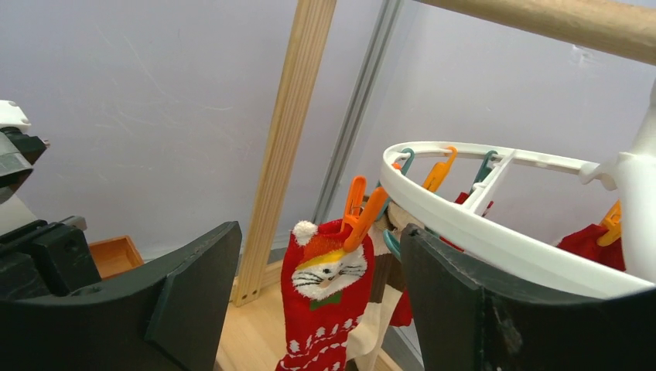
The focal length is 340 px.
How far apart are the orange clip at (355, 212) and the red cat-face sock at (329, 301) in real space, point to point?
A: 3.2 inches
B: 8.0 inches
C: 2.1 inches
D: 5.1 inches
=> A
Which is the more faraway one, the spot at pixel (647, 166) or the red cat-face sock at (329, 301)?
A: the spot at pixel (647, 166)
B: the red cat-face sock at (329, 301)
=> B
Would you say the spot at pixel (210, 199) is behind the orange clip at (355, 212), depth-wise, from the camera's view?
A: No
B: Yes
=> B
how far away is the spot at pixel (220, 171) from the camera in this shot
A: 27.6 inches
B: 65.1 inches
C: 99.9 inches
D: 42.4 inches
=> A
